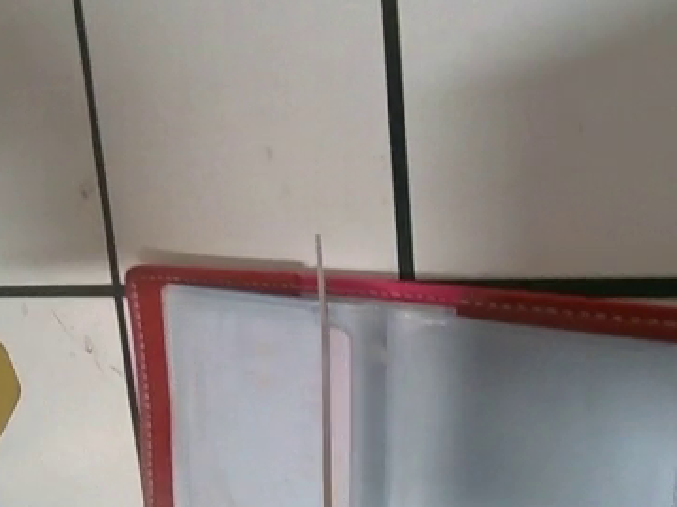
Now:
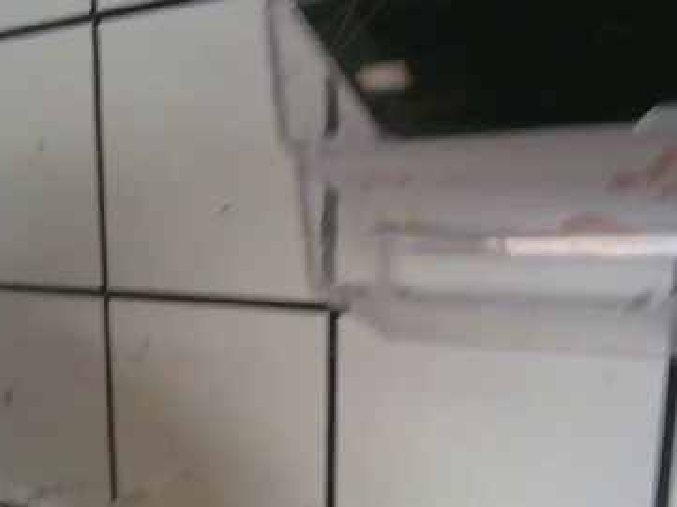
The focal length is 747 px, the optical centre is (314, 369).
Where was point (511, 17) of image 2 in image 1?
out of view
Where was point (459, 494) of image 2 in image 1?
[205, 105]
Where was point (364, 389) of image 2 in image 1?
[107, 11]
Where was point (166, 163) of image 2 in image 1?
out of view
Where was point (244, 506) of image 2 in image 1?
[36, 206]
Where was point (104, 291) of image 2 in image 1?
out of view
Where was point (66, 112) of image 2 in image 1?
out of view
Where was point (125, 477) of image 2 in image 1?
out of view
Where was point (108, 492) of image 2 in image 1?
out of view
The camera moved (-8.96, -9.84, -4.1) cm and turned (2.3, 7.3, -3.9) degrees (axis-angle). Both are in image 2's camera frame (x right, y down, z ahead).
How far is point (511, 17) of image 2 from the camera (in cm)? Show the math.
In image 1: out of view, so can't triangulate
Depth by eye ~ 14.3 cm
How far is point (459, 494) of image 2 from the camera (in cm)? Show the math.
In image 1: (205, 105)
Lens distortion: small
Corrected for the turn = (205, 105) rotated by (-2.3, -7.3, 3.9) degrees = (125, 122)
Disparity in y = 122 - 494 = -372 px
Pixels from centre = 122 - 369 = -247 px
Depth = (focal length * move down - pixels from centre * move ahead) / disparity = (747 * (-9.84) - (-247) * (-4.1)) / (-372) = (-7350.48 - 1012.7) / (-372) = -8363.18 / (-372) = 22.5 cm
